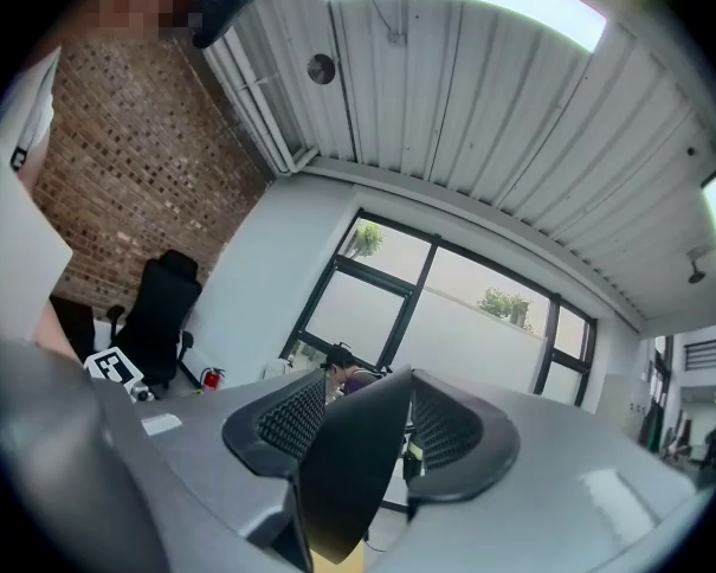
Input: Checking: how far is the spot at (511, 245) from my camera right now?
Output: 139.4 centimeters
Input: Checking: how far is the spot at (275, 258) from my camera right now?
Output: 163.6 centimeters
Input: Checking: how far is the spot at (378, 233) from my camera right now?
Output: 193.3 centimeters
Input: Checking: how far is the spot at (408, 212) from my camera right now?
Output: 168.5 centimeters
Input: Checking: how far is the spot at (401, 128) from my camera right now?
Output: 116.0 centimeters
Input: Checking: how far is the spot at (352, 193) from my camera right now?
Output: 174.3 centimeters
